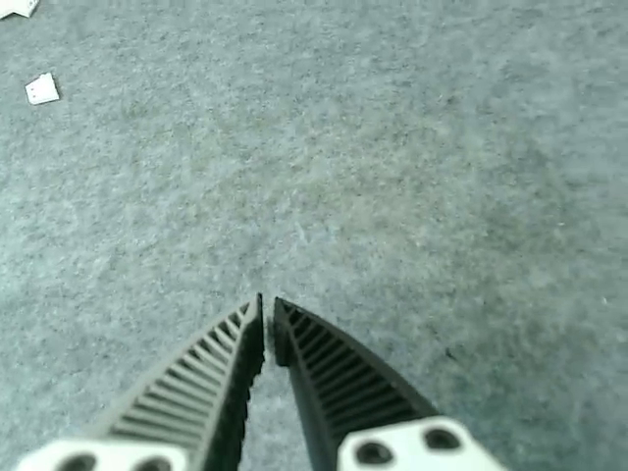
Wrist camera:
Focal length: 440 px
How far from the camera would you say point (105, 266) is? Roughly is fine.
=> Looking through the camera, point (105, 266) is about 22 centimeters away.
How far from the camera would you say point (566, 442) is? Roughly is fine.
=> Looking through the camera, point (566, 442) is about 15 centimeters away.
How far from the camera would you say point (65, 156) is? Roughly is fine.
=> Looking through the camera, point (65, 156) is about 26 centimeters away.
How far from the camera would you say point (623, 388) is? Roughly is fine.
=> Looking through the camera, point (623, 388) is about 15 centimeters away.
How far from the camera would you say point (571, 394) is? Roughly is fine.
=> Looking through the camera, point (571, 394) is about 15 centimeters away.
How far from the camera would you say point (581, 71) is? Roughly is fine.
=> Looking through the camera, point (581, 71) is about 21 centimeters away.
